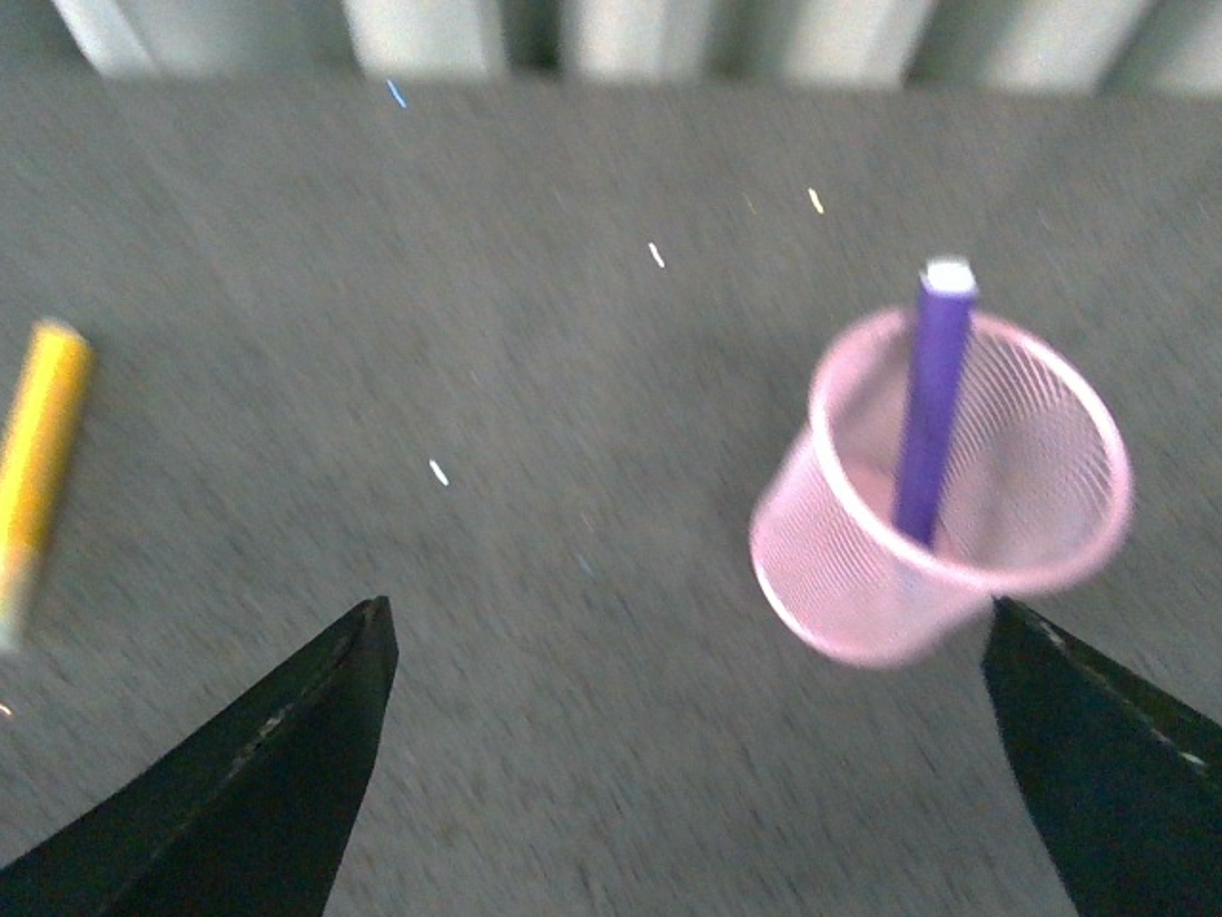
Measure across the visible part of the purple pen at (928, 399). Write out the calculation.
True size ≈ 1.2 cm
Endpoints: (910, 397), (955, 402)
Size in pixels = √((955 - 910)² + (402 - 397)²) = 45 px
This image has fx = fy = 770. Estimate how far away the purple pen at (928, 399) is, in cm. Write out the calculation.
Depth = focal length × true size / size in pixels = 770 × 1.2 / 45 = 20.5 cm
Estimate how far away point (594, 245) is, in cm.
37.1
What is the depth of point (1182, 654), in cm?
28.2
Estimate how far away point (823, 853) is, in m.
0.243
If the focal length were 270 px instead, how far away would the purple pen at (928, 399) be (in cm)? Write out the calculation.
Depth = focal length × true size / size in pixels = 270 × 1.2 / 45 = 7.2 cm
